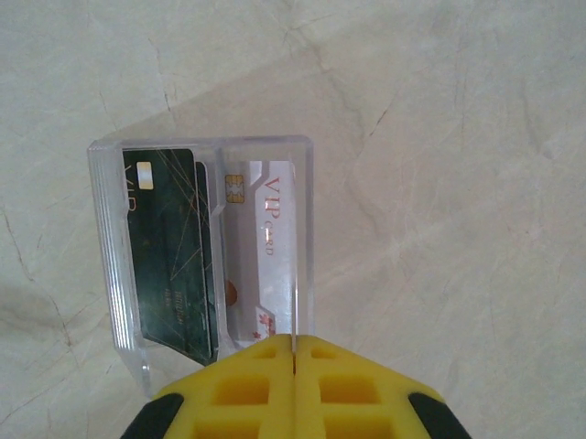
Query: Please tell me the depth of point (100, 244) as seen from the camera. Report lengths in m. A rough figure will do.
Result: It's roughly 0.17 m from the lens.
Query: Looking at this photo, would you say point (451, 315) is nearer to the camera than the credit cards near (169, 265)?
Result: No
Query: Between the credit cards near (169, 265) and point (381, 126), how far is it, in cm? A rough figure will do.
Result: Around 14 cm, point to point.
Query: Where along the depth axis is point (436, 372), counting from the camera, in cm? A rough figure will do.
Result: Roughly 25 cm.
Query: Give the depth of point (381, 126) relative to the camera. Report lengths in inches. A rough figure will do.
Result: Estimated at 8 in.
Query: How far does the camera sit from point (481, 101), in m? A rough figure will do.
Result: Point (481, 101) sits about 0.22 m away.
